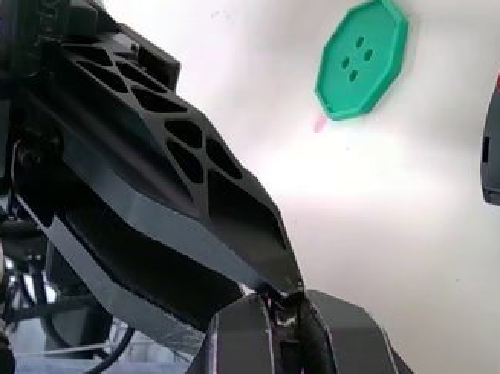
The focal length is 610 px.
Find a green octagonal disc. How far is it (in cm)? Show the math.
Position in the image: (360, 55)
Edges: (325, 113), (397, 7)
Size in the image = √((397 − 325)² + (113 − 7)²) = 128 px
Real size ≈ 4.7 cm
Distance = focal length × real size ÷ size in the image = 610 × 4.7 ÷ 128 = 22.4 cm
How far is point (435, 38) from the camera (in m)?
0.210
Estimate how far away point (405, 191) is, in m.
0.208
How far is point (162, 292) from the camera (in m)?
0.117
